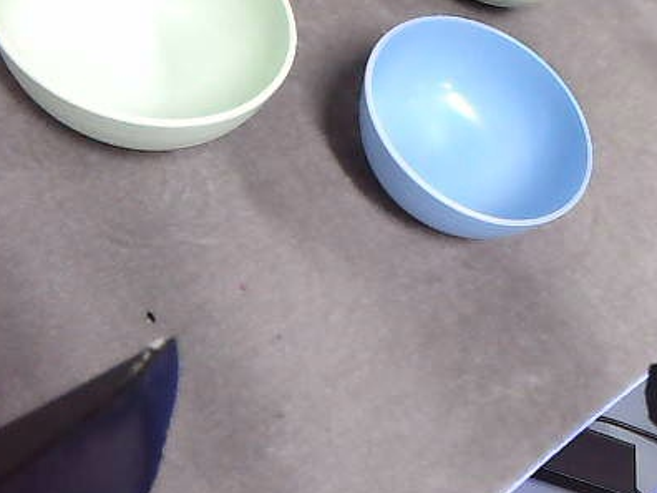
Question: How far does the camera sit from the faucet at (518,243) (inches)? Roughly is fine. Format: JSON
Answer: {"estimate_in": null}

